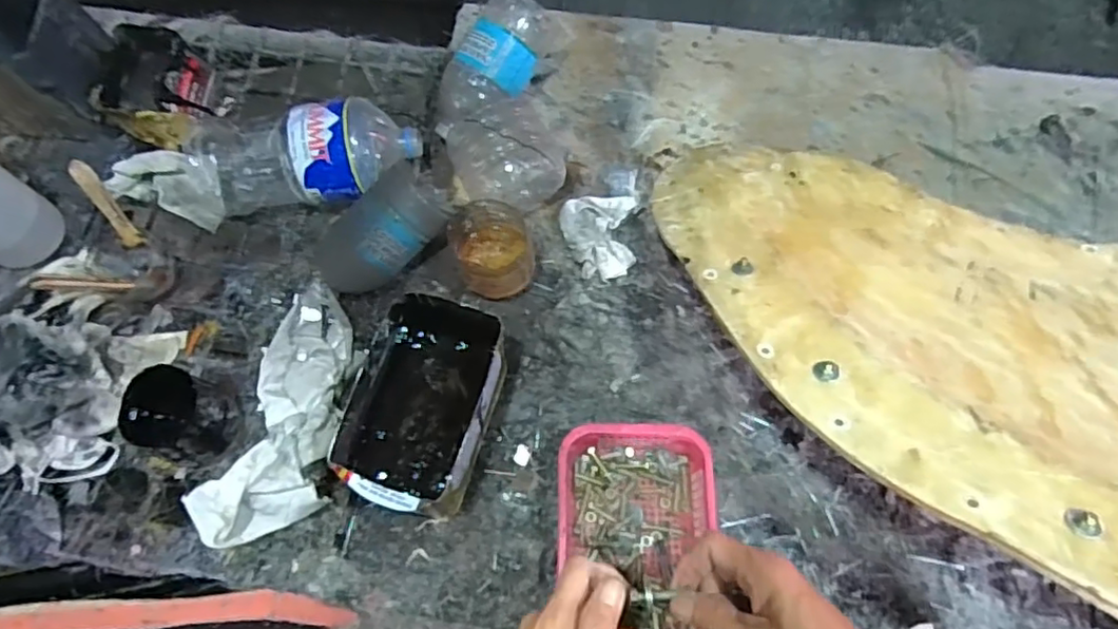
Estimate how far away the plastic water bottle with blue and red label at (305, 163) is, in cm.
70.0
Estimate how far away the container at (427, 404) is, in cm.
59.4
